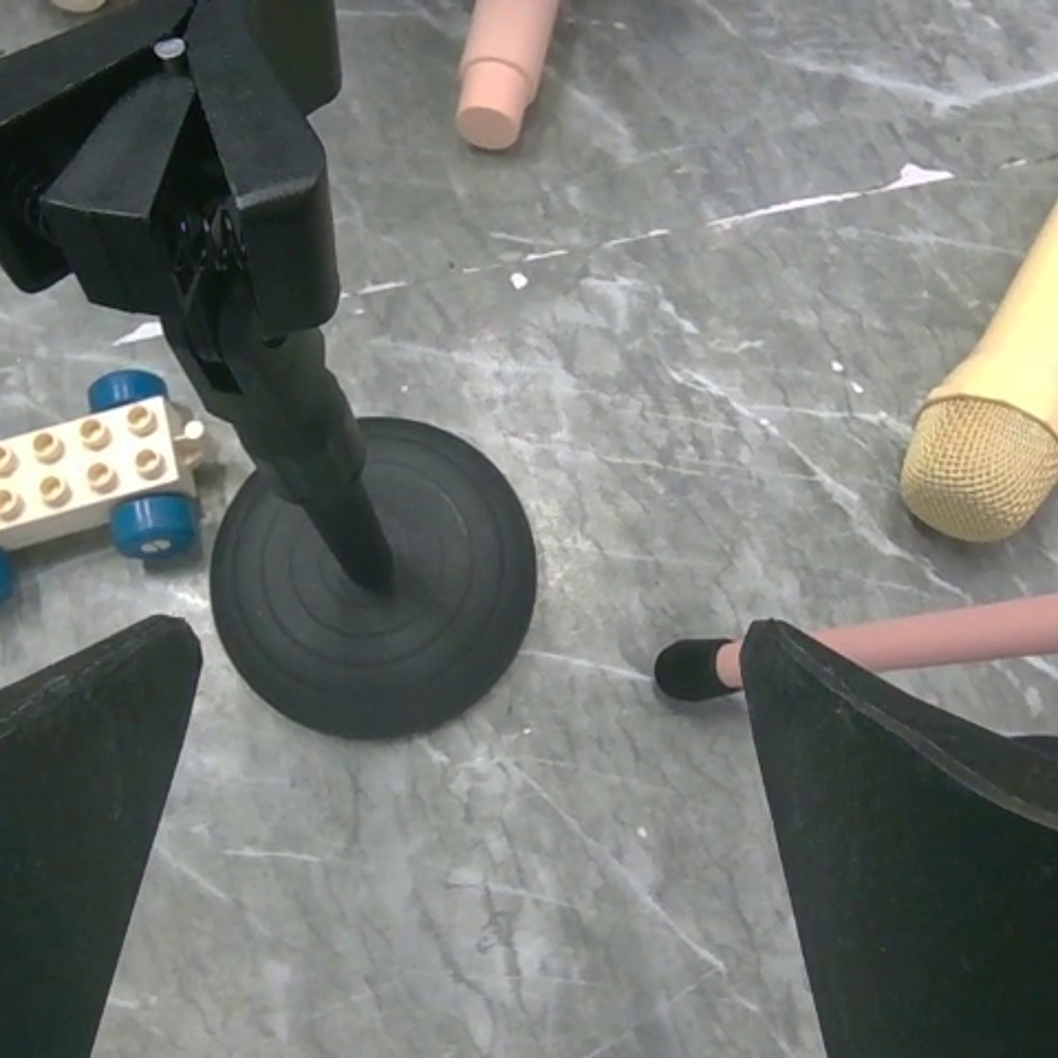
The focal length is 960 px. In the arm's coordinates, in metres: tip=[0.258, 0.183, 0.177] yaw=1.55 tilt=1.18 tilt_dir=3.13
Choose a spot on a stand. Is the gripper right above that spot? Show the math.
Stand: pixel (373, 585)
Going straight down, the gripper lands at: (493, 745)
Error right in the image ≈ -0.038 m
Error up in the image ≈ 0.048 m
Image right, in the arm's axes = (cos(yaw), sin(yaw)) = (cos(1.55), sin(1.55)) = (0.021, 1.000)
Image up, in the arm's axes = (-sin(yaw), cos(yaw)) = (-1.000, 0.021)
Move = error right · image right + error up · image up = -0.038 · (0.021, 1.000) + 0.048 · (-1.000, 0.021) = (-0.049, -0.037) m
Goal = tip + move = (0.258, 0.183) + (-0.049, -0.037) = (0.209, 0.146) m
Length of the move = √((-0.049)² + (-0.037)²) = 0.061 m
Lined up (within 0.02 m)? 0.061 ≥ 0.02, so no
